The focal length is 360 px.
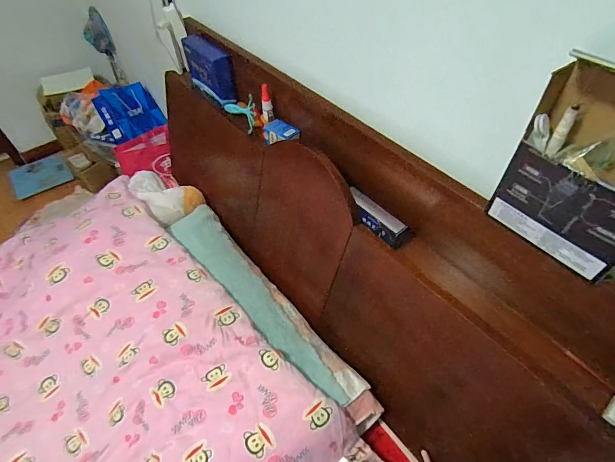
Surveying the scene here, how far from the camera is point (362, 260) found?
0.726 meters

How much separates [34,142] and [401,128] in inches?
95.27

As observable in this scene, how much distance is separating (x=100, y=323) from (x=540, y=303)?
2.924 ft

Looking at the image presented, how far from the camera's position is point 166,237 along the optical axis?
37.08 inches

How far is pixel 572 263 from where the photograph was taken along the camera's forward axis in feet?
1.534

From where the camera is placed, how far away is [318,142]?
2.647 ft

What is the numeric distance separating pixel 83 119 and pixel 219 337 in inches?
61.95

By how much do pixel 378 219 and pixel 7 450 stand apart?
90.9 centimetres

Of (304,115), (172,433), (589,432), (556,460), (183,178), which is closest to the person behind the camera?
(589,432)

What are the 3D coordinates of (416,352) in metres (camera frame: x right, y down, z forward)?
(0.218, 0.241, 0.722)

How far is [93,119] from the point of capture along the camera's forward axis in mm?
1788

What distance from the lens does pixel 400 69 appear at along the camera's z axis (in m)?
0.630

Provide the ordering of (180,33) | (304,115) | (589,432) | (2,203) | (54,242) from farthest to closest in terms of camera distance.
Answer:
(2,203) → (180,33) → (54,242) → (304,115) → (589,432)

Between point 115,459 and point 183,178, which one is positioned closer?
point 115,459

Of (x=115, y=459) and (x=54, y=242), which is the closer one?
(x=115, y=459)

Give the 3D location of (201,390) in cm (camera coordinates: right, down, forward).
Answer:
(-21.1, 31.8, 72.1)

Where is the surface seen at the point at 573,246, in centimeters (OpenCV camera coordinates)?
(33.5, 2.0, 45.6)

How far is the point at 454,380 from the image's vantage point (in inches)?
26.23

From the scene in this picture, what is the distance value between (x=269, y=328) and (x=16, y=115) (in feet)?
7.142

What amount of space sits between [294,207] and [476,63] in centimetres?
46.2

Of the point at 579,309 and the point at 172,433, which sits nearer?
the point at 579,309

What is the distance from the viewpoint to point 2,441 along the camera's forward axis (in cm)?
77.1

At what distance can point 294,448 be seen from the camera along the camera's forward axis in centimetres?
66.8
